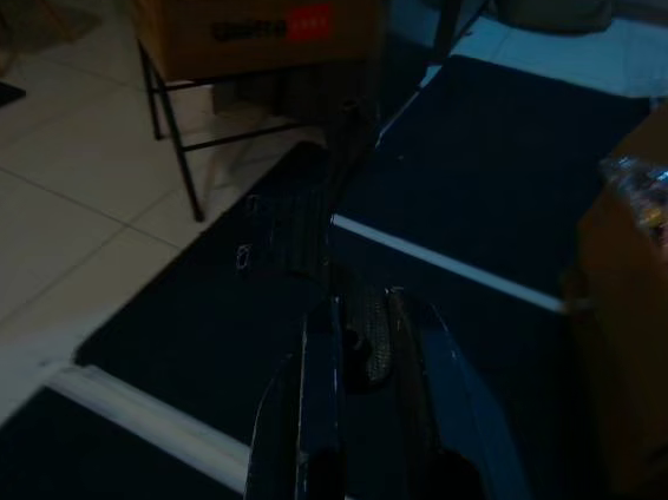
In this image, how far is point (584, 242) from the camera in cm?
92.6

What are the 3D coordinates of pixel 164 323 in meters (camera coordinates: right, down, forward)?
(-0.319, 0.139, 0.920)

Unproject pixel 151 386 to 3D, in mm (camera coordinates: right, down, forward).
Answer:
(-309, 231, 830)

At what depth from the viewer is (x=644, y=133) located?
1269 millimetres

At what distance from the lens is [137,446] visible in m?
0.763

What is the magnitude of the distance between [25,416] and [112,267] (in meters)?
0.335

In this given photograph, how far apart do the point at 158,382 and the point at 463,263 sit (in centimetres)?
66.3

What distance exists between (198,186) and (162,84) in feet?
0.911

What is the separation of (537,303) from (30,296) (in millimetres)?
1026

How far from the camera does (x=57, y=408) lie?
806mm

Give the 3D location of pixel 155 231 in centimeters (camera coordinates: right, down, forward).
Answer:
(-40.9, -4.2, 111.5)

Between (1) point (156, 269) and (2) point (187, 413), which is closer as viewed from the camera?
(2) point (187, 413)

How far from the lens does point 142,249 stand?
3.522ft

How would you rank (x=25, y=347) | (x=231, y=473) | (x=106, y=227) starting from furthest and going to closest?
(x=106, y=227)
(x=25, y=347)
(x=231, y=473)

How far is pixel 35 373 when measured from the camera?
2.806 ft

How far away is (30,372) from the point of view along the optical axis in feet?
2.817

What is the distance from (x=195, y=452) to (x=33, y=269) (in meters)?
0.563

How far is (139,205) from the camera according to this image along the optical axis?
117.7cm

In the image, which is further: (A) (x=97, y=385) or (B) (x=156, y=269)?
(B) (x=156, y=269)

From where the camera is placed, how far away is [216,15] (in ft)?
2.659

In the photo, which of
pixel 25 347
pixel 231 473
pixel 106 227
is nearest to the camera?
pixel 231 473

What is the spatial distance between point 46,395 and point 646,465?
3.036 ft

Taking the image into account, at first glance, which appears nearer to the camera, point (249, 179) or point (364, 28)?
point (364, 28)
